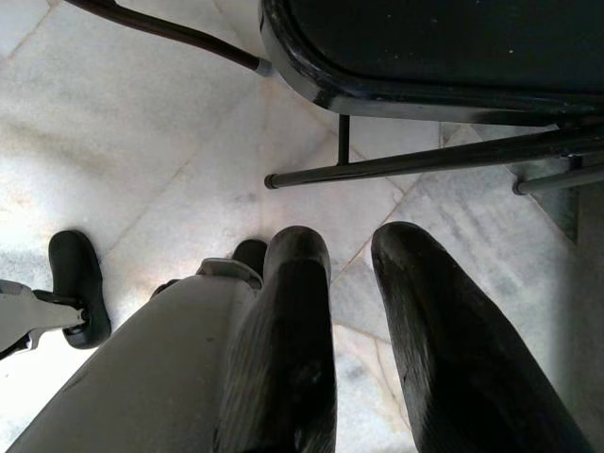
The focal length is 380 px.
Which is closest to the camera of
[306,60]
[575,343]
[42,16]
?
[306,60]

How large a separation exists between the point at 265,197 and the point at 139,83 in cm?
27.1

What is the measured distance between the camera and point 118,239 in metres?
0.62

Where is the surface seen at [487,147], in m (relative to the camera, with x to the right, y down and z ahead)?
(0.159, -0.064, 0.326)

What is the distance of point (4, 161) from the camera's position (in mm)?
608

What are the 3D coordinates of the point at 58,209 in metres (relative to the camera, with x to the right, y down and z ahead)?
(-0.395, -0.022, 0.614)

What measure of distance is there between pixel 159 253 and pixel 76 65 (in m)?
0.32

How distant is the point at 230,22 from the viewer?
1.980 feet

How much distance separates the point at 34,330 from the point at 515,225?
742 mm

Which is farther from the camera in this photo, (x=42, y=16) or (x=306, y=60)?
(x=42, y=16)

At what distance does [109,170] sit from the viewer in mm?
613

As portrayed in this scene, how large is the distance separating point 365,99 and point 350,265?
44.6 cm

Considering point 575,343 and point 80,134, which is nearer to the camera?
point 80,134

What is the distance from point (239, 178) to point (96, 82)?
0.27 m

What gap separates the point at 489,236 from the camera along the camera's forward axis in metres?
0.65

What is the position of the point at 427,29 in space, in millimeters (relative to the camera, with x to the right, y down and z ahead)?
(72, -111, 217)

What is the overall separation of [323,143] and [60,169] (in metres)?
0.42

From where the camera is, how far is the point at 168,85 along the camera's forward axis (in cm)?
60.8

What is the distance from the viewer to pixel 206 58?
60.7 cm

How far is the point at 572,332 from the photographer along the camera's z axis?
68.0cm

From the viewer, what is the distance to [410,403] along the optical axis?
0.07 meters

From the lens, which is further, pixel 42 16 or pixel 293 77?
pixel 42 16

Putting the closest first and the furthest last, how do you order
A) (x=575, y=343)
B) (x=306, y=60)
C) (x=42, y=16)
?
(x=306, y=60), (x=42, y=16), (x=575, y=343)
